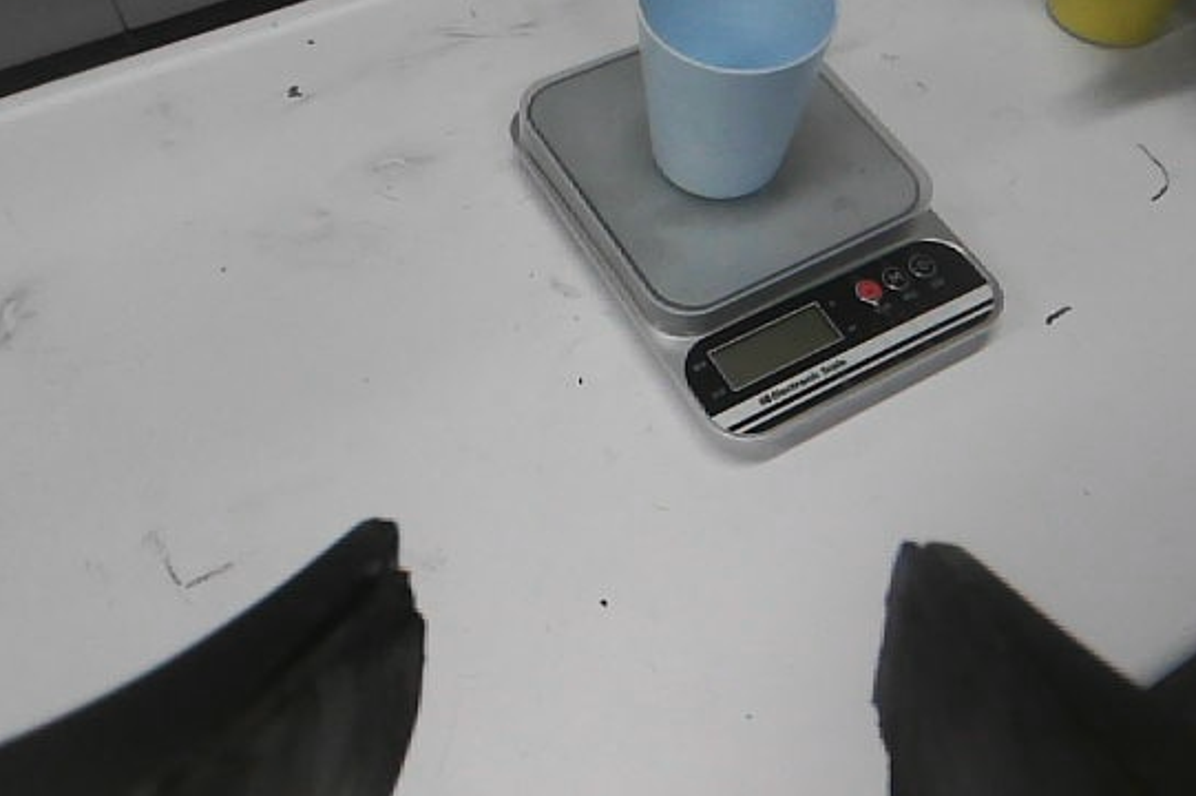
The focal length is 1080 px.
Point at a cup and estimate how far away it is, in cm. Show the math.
Location: (737, 7)
Edges: (642, 67), (819, 67)
Size in the image = 819 - 642 = 177 px
Actual size ≈ 6.6 cm
Distance = focal length · actual size / size in the image = 1080 · 6.6 / 177 = 40.3 cm
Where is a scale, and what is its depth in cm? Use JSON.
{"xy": [790, 306], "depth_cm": 45.0}
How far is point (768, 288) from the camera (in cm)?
44.3
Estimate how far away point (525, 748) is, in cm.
36.7
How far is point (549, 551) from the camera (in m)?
0.407
